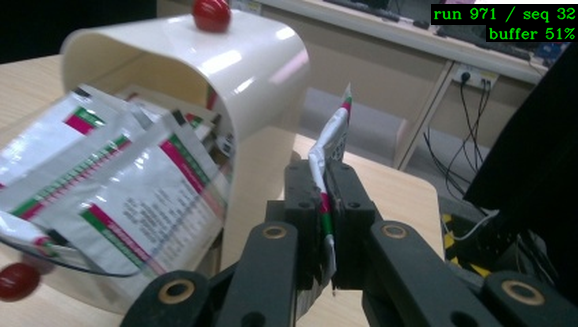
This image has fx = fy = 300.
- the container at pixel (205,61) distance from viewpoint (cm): 15.8
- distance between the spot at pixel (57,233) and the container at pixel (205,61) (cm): 10.5
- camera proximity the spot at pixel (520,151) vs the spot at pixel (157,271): spot at pixel (157,271)
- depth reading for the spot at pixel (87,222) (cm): 13.2
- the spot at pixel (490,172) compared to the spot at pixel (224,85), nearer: spot at pixel (224,85)
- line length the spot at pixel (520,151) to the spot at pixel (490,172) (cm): 13.3
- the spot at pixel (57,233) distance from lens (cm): 12.3
